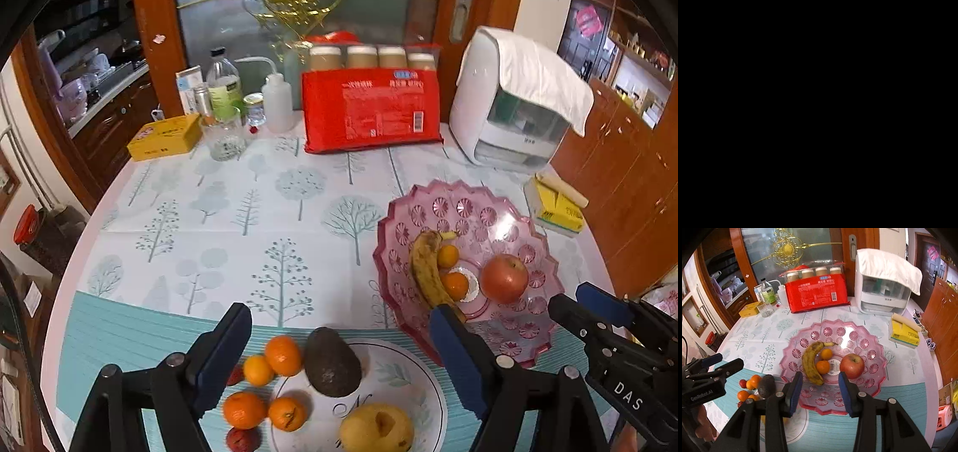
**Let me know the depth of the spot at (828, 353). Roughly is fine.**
It's 31 cm away.

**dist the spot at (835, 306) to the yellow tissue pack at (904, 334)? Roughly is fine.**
That's roughly 35 cm.

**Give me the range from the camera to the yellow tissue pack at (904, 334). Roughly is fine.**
Close to 29 cm.

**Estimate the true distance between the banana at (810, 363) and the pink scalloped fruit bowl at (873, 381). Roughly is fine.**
Around 17 cm, point to point.

